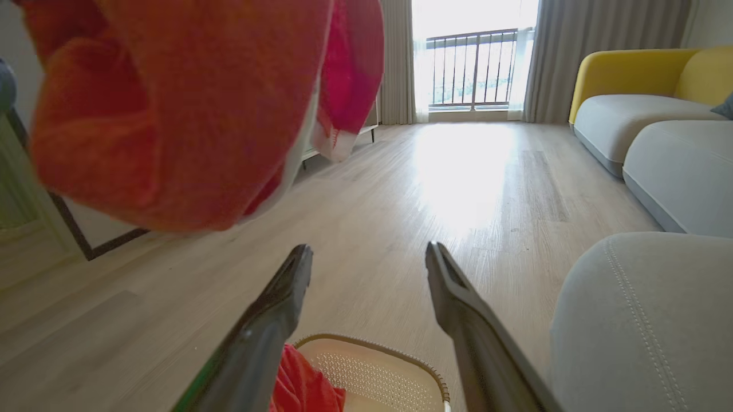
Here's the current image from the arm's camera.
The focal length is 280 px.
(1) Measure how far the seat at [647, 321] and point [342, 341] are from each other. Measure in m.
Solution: 0.426m
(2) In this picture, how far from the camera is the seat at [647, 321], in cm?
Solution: 29.5cm
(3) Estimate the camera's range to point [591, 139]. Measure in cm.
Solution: 173.5cm
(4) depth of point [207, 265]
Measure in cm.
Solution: 106.9cm
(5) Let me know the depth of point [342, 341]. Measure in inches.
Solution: 20.1in
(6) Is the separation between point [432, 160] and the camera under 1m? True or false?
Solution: False
